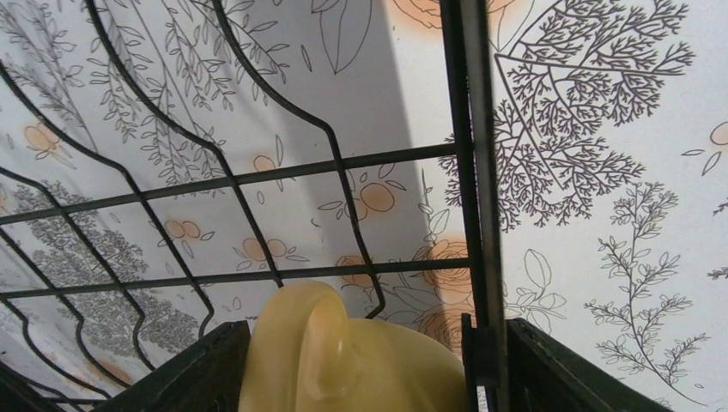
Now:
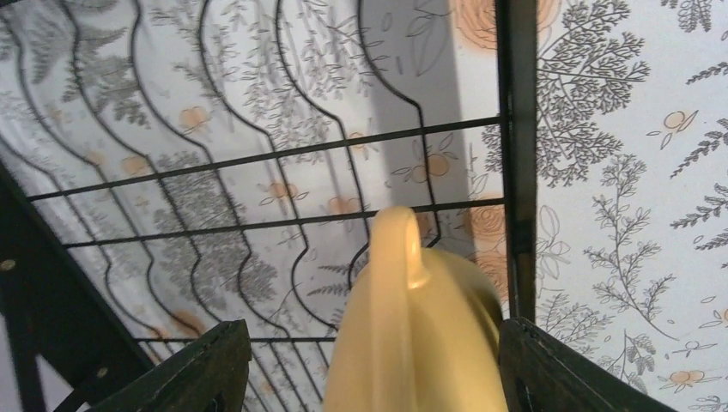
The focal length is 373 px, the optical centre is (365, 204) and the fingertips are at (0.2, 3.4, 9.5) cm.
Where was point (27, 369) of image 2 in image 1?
out of view
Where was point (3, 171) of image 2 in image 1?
out of view
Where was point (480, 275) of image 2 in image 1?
[441, 349]
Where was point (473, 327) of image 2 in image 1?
out of view
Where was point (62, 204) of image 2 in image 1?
out of view
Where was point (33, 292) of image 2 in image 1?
out of view
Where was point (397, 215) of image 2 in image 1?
[305, 299]
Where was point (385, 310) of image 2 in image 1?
out of view
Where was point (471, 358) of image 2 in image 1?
out of view
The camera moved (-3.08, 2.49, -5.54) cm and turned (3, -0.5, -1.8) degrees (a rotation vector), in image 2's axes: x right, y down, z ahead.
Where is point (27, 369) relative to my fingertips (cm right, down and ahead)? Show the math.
Match in image 1: out of view, so can't triangulate
Estimated depth ≈ 21.4 cm
Right of the camera ≈ -19.6 cm
Down from the camera ≈ 9.6 cm
Offset = (right, down, depth) − fingertips = (-19.6, 9.6, 21.4) − (0.2, 3.4, 9.5) = (-19.8, 6.2, 11.9) cm
Would closing now pinch that exact spot? no
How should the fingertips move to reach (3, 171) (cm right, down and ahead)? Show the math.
Match in image 1: out of view, so can't triangulate
Estimated depth ≈ 21.5 cm
Right of the camera ≈ -21.1 cm
Down from the camera ≈ -2.0 cm
Offset = (right, down, depth) − fingertips = (-21.1, -2.0, 21.5) − (0.2, 3.4, 9.5) = (-21.3, -5.4, 12.0) cm
Would closing now pinch that exact spot? no
